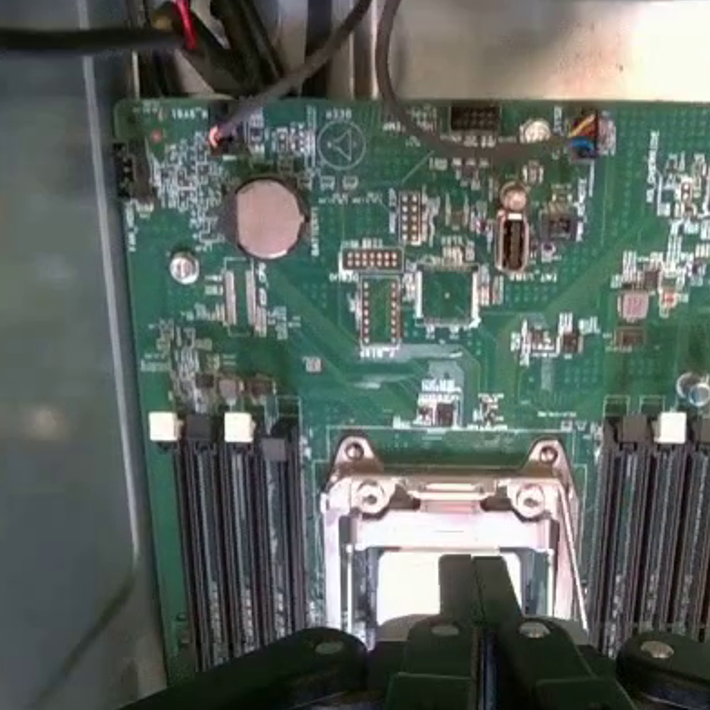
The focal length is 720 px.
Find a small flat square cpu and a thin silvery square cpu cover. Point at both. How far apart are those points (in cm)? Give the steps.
Small flat square cpu: at (410, 591), depth ≈ 21.0 cm
Thin silvery square cpu cover: at (448, 497), depth ≈ 20.4 cm
Gap across the image ≈ 3.1 cm
Depth gap = 21.0 − 20.4 = 0.6 cm
Total distance = √(gap across the image² + depth gap²) = √(3.1² + 0.6²) = 3.2 cm
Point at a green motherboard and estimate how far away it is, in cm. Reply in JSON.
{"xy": [649, 296], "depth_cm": 19.3}
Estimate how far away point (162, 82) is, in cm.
19.5
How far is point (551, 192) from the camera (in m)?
0.186
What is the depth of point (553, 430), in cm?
20.4
